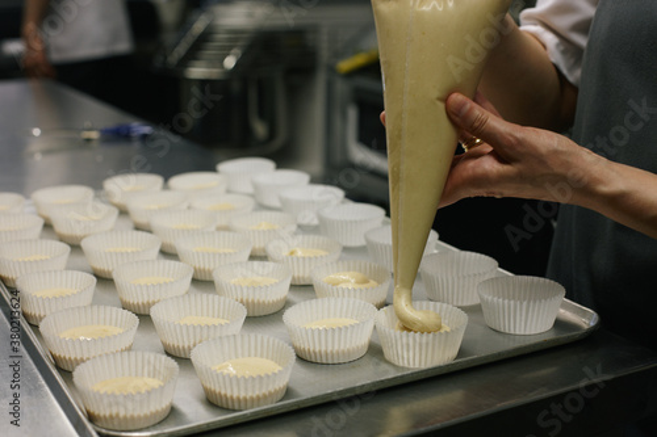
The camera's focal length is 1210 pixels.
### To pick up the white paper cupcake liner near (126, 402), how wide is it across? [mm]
65

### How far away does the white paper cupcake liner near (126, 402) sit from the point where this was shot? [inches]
31.7

